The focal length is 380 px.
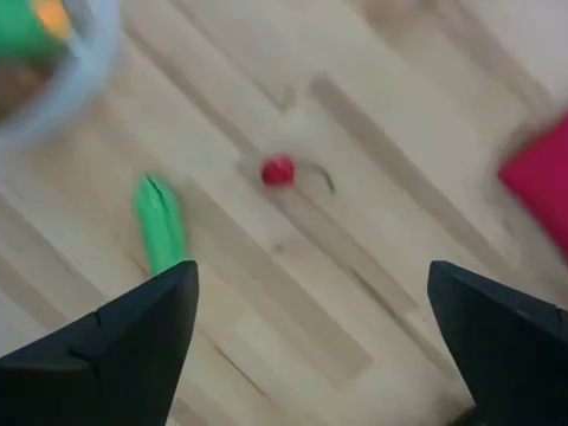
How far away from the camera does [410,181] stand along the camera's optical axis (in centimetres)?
30.9

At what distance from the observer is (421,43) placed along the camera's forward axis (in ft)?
0.946

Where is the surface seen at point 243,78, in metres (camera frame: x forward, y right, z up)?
(0.301, -0.032, 0.105)

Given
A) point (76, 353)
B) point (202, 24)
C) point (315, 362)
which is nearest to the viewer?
point (76, 353)

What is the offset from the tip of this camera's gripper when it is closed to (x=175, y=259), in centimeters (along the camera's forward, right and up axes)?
(19.7, -9.7, -1.9)

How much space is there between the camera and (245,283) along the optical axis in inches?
13.35

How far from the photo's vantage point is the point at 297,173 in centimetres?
31.5

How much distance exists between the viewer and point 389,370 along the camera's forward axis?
0.343m

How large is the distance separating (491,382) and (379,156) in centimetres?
24.3

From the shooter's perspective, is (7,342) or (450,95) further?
(7,342)

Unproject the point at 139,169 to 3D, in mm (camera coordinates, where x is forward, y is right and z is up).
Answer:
(315, -118, 35)

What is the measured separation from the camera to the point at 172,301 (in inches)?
3.35

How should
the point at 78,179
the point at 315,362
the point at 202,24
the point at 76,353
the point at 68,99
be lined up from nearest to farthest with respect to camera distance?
the point at 76,353, the point at 68,99, the point at 202,24, the point at 78,179, the point at 315,362

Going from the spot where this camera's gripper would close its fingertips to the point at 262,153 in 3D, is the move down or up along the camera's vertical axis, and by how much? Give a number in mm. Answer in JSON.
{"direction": "up", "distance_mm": 66}

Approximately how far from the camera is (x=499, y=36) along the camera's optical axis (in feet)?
0.927

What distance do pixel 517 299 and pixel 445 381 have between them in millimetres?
306

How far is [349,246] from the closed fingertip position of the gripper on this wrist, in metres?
0.219

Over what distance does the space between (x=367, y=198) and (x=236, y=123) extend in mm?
122

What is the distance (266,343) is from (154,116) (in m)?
0.217

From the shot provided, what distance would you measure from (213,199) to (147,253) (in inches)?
2.96

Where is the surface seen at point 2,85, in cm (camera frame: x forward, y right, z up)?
(26.5, -19.4, 8.8)

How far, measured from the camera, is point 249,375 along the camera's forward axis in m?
0.357

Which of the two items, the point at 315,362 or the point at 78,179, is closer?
the point at 78,179

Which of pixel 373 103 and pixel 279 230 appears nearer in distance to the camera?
pixel 373 103

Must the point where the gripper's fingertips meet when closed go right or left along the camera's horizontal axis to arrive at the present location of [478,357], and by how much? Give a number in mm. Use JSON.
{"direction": "right", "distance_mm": 32}

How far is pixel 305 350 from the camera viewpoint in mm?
347

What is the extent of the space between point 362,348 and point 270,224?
0.453 ft
